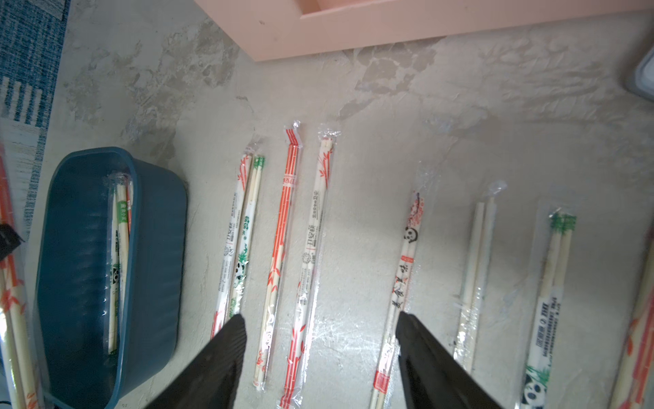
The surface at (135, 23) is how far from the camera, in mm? 359
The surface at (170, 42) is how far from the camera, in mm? 324
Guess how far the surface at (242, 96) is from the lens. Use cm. 26.8
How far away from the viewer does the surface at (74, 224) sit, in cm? 30.5
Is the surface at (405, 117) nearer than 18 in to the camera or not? Yes
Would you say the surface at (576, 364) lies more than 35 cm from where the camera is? No
